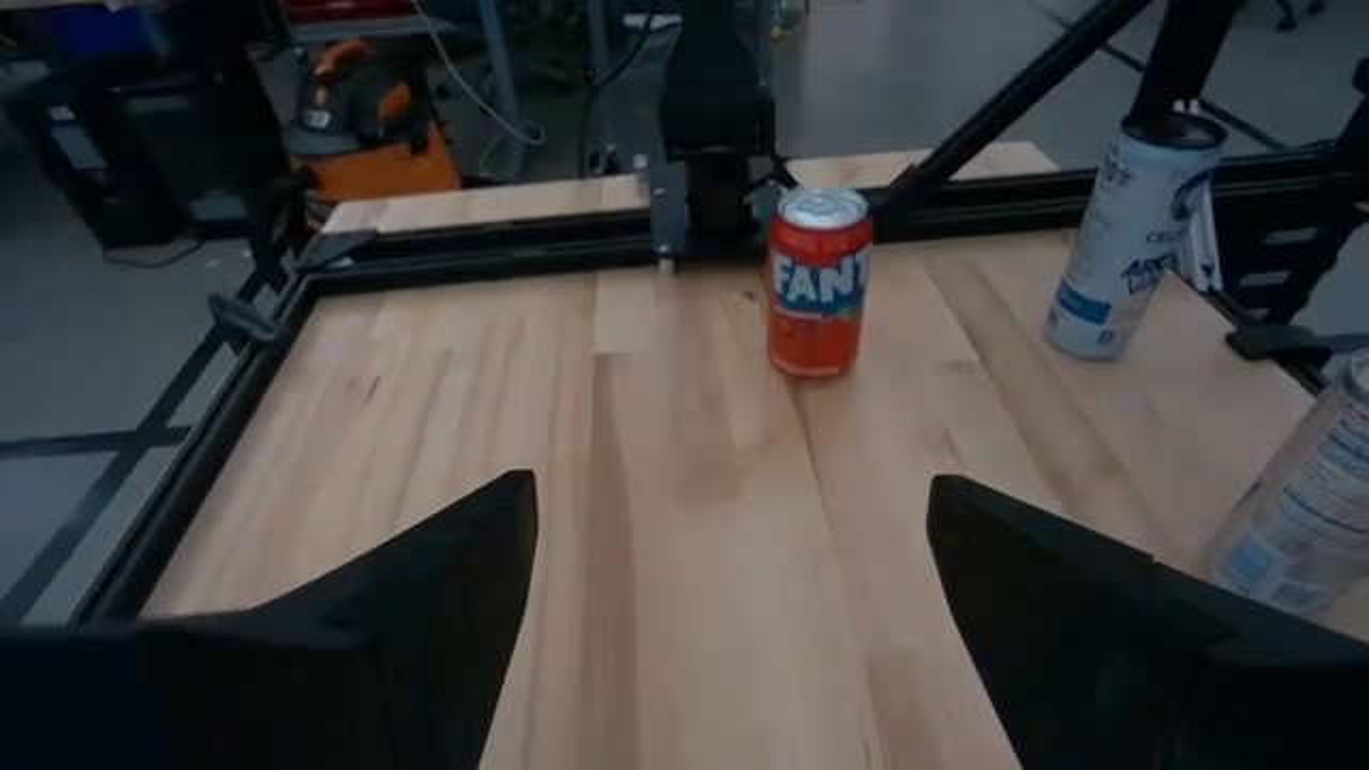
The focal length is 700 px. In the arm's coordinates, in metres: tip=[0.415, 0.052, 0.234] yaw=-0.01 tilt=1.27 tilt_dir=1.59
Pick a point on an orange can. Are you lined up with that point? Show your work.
Orange can: pixel (820, 227)
Going straight down, the gripper lands: below the image
Offset right in the image: about 0.059 m
Offset up in the image: about 0.310 m
Image right, in the arm's axes = (cos(yaw), sin(yaw)) = (cos(-0.01), sin(-0.01)) = (1.000, -0.010)
Image up, in the arm's axes = (-sin(yaw), cos(yaw)) = (0.010, 1.000)
Move = offset right * image right + offset up * image up = 0.059 * (1.000, -0.010) + 0.310 * (0.010, 1.000) = (0.062, 0.309) m
Target = tip + move = (0.415, 0.052) + (0.062, 0.309) = (0.477, 0.361) m
Distance to move = sqrt(0.062^2 + 0.309^2) = 0.315 m
Lined up (within 0.02 m)? 0.315 >= 0.02, so no
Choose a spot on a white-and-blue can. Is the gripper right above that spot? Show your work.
White-and-blue can: pixel (1162, 159)
Going straight down, the gripper lands: below the image
Offset right in the image: about 0.253 m
Offset up in the image: about 0.316 m
Image right, in the arm's axes = (cos(yaw), sin(yaw)) = (cos(-0.01), sin(-0.01)) = (1.000, -0.010)
Image up, in the arm's axes = (-sin(yaw), cos(yaw)) = (0.010, 1.000)
Move = offset right * image right + offset up * image up = 0.253 * (1.000, -0.010) + 0.316 * (0.010, 1.000) = (0.256, 0.313) m
Target = tip + move = (0.415, 0.052) + (0.256, 0.313) = (0.671, 0.365) m
Distance to move = sqrt(0.256^2 + 0.313^2) = 0.404 m
Lined up (within 0.02 m)? 0.404 >= 0.02, so no
